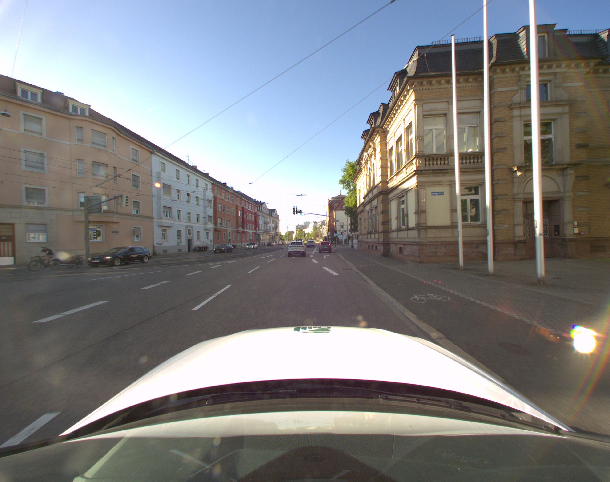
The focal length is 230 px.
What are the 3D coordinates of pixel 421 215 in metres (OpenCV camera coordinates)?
(6.21, -1.32, 12.64)

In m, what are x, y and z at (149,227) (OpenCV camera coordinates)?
(-22.30, -1.63, 31.75)

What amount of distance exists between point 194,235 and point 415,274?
42.7 meters

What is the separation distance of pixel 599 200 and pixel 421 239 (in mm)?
9439

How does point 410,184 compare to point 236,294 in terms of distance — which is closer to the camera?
point 236,294

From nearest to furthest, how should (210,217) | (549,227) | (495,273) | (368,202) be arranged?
(495,273)
(549,227)
(368,202)
(210,217)

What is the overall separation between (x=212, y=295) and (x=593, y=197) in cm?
1905

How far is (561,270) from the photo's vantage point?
27.8 ft

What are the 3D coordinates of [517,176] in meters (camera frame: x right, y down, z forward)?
(10.62, -3.16, 11.64)

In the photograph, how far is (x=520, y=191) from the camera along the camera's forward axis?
38.4 feet

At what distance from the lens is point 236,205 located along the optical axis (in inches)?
2537

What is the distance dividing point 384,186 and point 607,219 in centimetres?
1187

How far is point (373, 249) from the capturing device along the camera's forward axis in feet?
70.6

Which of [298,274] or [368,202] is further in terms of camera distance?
[368,202]

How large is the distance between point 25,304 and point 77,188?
25751 millimetres

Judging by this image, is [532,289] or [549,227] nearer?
[532,289]

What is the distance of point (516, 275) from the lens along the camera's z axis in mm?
7727

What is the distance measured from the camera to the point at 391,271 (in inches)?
382

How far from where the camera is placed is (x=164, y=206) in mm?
34058

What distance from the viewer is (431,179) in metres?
12.6

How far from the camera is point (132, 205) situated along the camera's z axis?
29.4 m

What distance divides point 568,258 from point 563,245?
931 mm

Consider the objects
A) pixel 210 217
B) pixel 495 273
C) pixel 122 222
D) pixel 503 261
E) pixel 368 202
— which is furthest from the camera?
pixel 210 217
